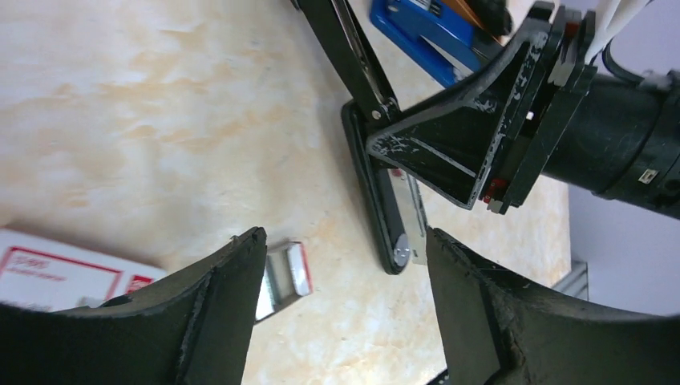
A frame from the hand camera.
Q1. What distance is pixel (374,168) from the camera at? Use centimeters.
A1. Approx. 27.3 cm.

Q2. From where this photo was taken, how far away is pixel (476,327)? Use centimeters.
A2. Approx. 9.4 cm.

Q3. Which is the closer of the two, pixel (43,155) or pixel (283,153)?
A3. Pixel (43,155).

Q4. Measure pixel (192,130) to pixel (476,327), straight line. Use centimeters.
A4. Approx. 17.9 cm.

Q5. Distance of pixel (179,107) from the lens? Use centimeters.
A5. Approx. 19.5 cm.

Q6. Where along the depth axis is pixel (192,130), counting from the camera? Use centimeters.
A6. Approx. 20.0 cm.

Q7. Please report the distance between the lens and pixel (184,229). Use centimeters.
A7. Approx. 19.7 cm.

